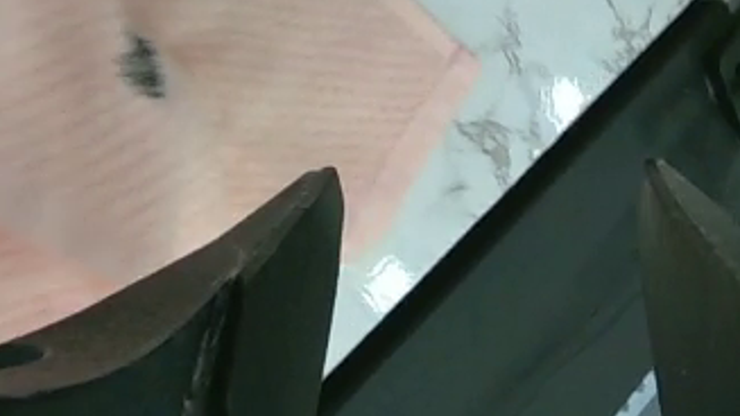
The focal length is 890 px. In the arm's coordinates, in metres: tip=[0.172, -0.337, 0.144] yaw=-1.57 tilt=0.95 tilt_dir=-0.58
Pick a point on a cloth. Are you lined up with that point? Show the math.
Cloth: at (62, 30)
Spot straight below the gripper: (210, 99)
Gap right in the image ≈ -0.044 m
Gap up in the image ≈ 0.024 m
Image right, in the arm's axes = (cos(yaw), sin(yaw)) = (cos(-1.57), sin(-1.57)) = (0.001, -1.000)
Image up, in the arm's axes = (-sin(yaw), cos(yaw)) = (1.000, 0.001)
Move = gap right · image right + gap up · image up = -0.044 · (0.001, -1.000) + 0.024 · (1.000, 0.001) = (0.024, 0.044) m
Goal = tip + move = (0.172, -0.337) + (0.024, 0.044) = (0.196, -0.293) m
Length of the move = √(0.024² + 0.044²) = 0.050 m
Lined up (within 0.02 m)? 0.050 ≥ 0.02, so no
